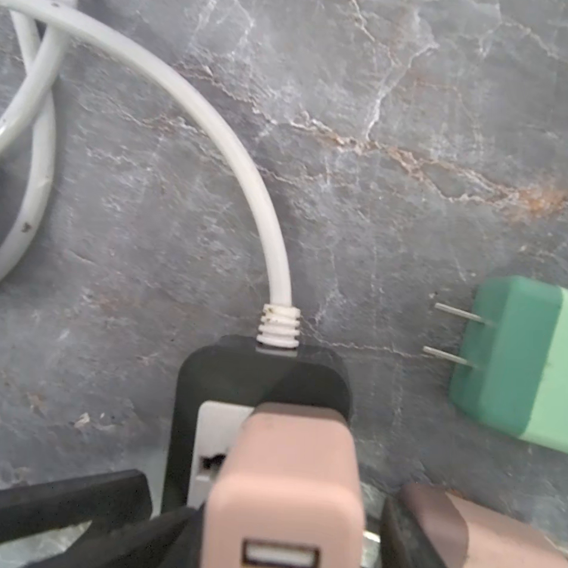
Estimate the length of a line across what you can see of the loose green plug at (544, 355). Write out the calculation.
Physical span ≈ 4.0 cm
Edge pixels: (519, 438), (564, 289)
Apparent span = √((564 - 519)² + (438 - 289)²) = 156 px
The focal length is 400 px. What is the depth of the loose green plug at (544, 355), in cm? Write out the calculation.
Depth = focal length · physical span / apparent span = 400 · 4.0 / 156 = 10.3 cm
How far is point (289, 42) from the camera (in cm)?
14.4
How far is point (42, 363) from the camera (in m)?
0.145
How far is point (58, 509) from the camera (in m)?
0.105
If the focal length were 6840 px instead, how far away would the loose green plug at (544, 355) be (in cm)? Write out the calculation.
Depth = focal length · physical span / apparent span = 6840 · 4.0 / 156 = 175.4 cm
